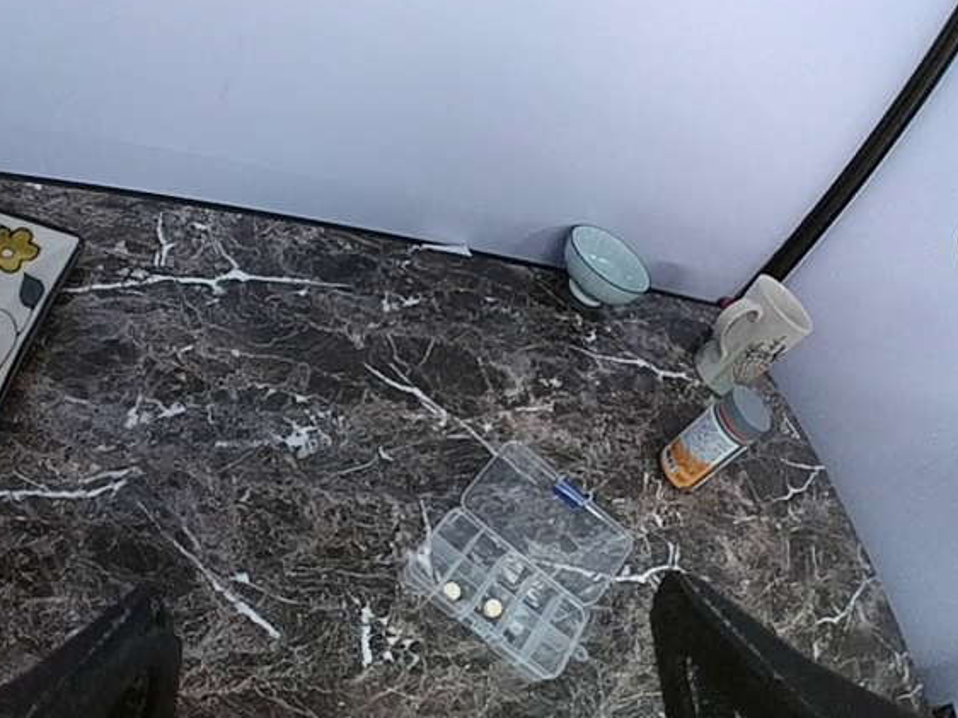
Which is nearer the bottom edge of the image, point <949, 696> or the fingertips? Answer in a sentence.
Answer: Point <949, 696> is closer to the bottom edge than the fingertips.
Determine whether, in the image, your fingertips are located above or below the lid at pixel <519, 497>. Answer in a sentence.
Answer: The fingertips appear below the lid at pixel <519, 497> in the image.
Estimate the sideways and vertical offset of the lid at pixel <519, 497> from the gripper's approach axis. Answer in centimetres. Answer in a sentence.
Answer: Move 8.5cm right and 22.1cm down.
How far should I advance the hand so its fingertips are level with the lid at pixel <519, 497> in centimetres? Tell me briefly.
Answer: 27.6cm forward.
